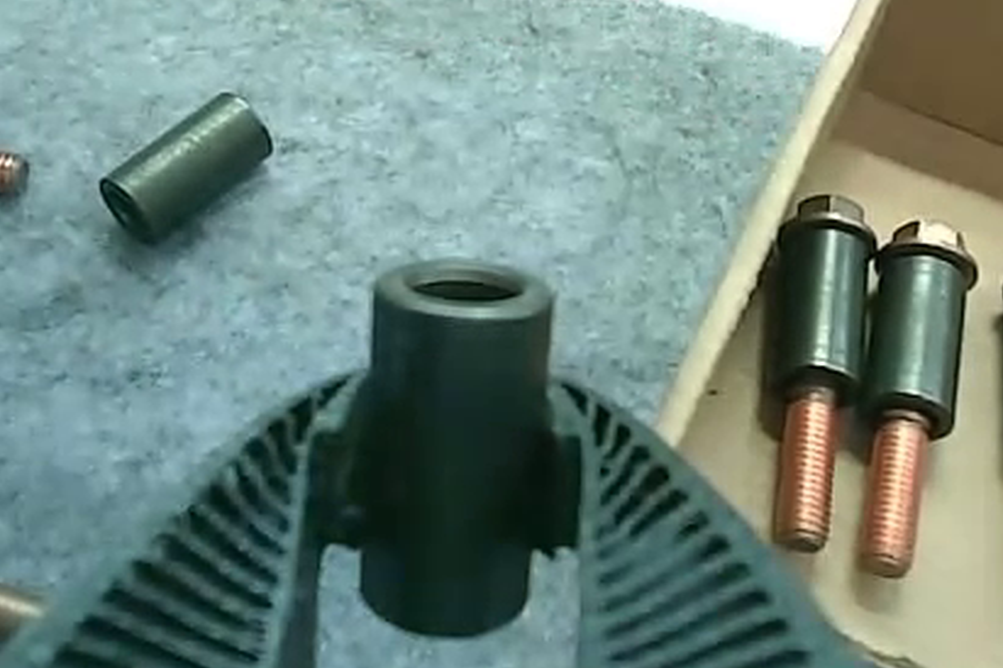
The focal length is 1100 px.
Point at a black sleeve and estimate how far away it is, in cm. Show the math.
Position in the image: (462, 449)
Opposite edges: (443, 635), (460, 263)
Size in the image = sqrt((460 - 443)^2 + (635 - 263)^2) = 372 px
Physical size: about 4.0 cm
Distance = focal length * physical size / size in the image = 1100 * 4.0 / 372 = 11.8 cm
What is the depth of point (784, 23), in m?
0.295
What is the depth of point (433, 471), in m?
0.113
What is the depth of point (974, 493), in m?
0.215
